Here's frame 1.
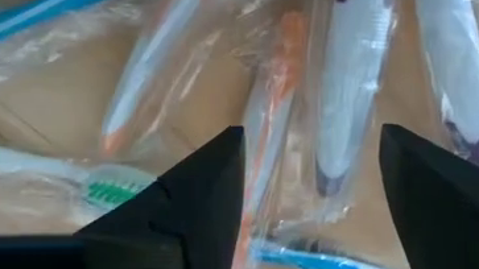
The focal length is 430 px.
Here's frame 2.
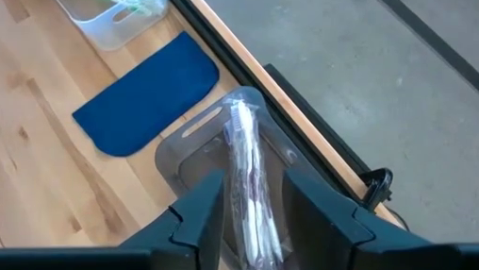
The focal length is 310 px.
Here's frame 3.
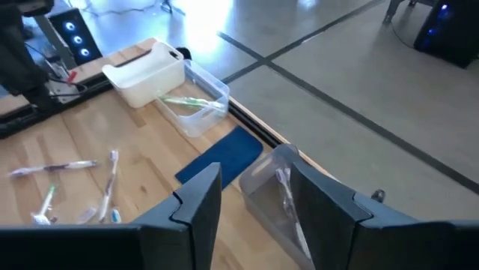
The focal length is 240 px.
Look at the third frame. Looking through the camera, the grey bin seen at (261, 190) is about 496 millimeters away.
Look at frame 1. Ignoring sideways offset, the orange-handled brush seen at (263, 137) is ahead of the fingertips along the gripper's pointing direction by 26 millimeters.
